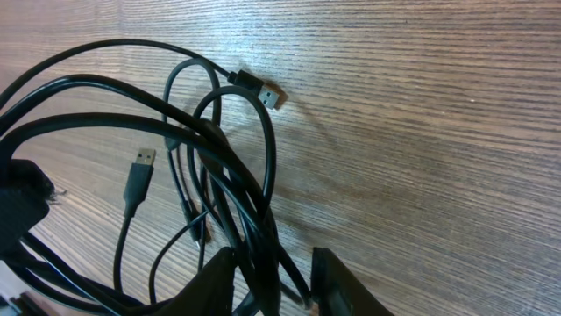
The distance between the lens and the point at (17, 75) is 37.2 centimeters.
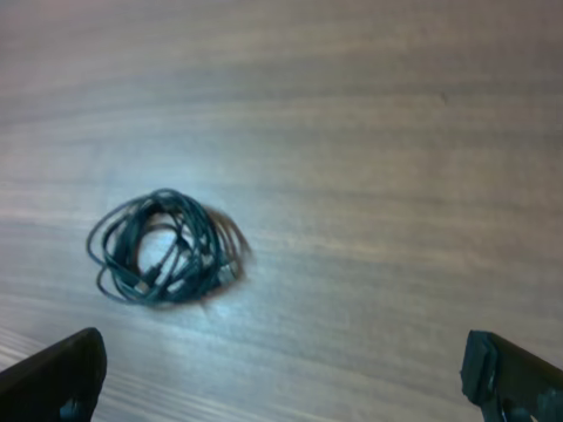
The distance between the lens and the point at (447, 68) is 32.7 centimeters.
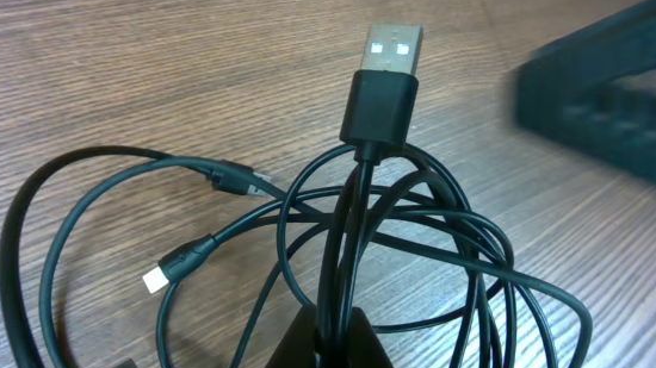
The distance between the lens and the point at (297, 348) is 7.0 centimeters.
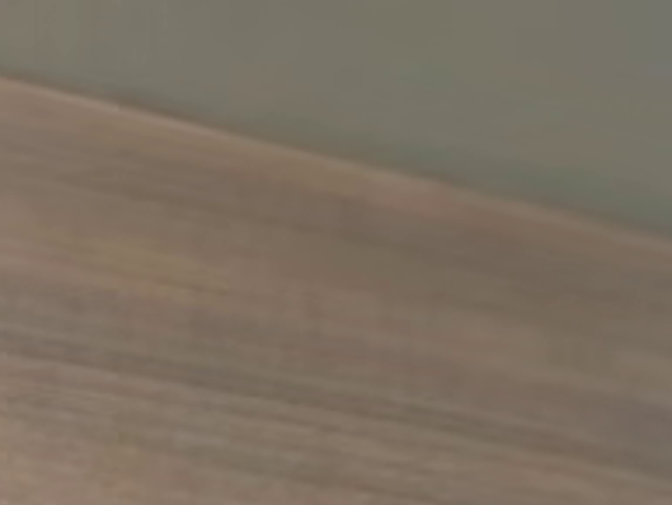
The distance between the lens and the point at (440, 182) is 64.1 centimeters.
